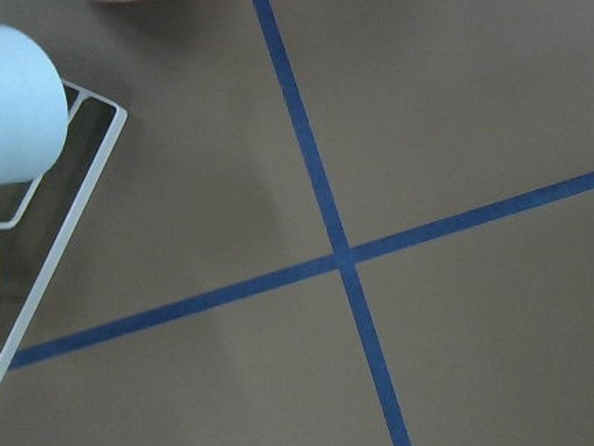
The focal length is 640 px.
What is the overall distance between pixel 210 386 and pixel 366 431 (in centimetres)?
9.5

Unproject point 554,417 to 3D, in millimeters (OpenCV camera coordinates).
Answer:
(150, 113, 364)

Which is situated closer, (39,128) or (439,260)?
(39,128)

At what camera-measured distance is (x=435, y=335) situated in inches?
14.64

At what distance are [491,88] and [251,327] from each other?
202mm

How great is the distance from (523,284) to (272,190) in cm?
15.9

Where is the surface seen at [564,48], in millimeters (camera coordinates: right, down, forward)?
(162, -105, 373)

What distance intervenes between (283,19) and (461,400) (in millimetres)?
251

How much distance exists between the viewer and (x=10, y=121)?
0.28 metres

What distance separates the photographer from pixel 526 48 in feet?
1.23

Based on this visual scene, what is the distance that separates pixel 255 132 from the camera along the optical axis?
0.39m

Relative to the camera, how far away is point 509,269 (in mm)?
370

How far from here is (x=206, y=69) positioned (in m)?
0.39

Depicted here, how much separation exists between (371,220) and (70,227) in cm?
17.8

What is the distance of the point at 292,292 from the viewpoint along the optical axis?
0.38 m

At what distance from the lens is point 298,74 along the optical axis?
38.6cm

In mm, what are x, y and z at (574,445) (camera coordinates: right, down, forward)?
(160, 129, 362)

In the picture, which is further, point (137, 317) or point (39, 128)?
point (137, 317)

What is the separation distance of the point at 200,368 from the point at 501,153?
0.719ft

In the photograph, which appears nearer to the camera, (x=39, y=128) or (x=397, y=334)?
(x=39, y=128)

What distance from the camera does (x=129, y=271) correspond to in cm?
38.9
